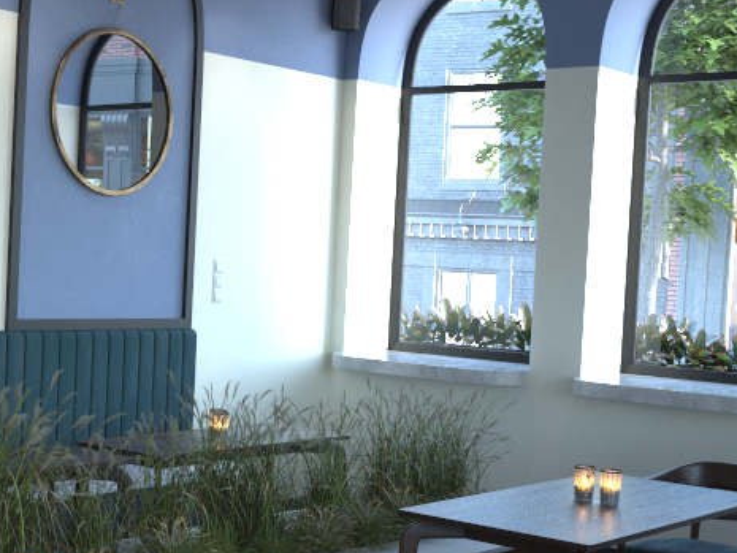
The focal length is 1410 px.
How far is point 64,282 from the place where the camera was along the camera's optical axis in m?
6.98

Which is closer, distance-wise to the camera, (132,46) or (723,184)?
(132,46)

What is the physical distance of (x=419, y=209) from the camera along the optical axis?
902 cm

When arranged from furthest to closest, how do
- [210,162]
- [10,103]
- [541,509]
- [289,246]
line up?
1. [289,246]
2. [210,162]
3. [10,103]
4. [541,509]

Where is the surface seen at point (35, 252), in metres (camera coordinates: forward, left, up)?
(6.81, 1.64, 0.12)

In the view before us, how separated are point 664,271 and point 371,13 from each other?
2351mm

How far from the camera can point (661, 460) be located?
295 inches

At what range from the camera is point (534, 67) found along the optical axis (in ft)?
28.0

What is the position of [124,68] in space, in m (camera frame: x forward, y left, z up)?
(7.23, 1.26, 1.08)

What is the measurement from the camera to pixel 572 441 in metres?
7.79

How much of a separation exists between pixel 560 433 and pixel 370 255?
1.79m

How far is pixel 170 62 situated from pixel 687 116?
9.41 feet

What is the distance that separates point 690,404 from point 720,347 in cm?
86

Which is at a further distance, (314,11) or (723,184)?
(314,11)

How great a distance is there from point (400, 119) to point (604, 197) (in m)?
1.72

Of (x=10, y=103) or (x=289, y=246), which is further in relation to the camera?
(x=289, y=246)

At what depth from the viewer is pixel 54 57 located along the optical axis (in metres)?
6.86

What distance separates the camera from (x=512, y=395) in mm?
8017

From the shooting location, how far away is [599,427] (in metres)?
7.70

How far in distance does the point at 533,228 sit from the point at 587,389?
1407 mm

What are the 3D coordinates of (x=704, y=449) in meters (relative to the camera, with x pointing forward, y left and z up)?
(7.36, -1.71, -0.89)

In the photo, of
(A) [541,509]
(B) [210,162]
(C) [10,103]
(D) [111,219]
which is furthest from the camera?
(B) [210,162]

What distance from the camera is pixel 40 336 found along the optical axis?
677 centimetres
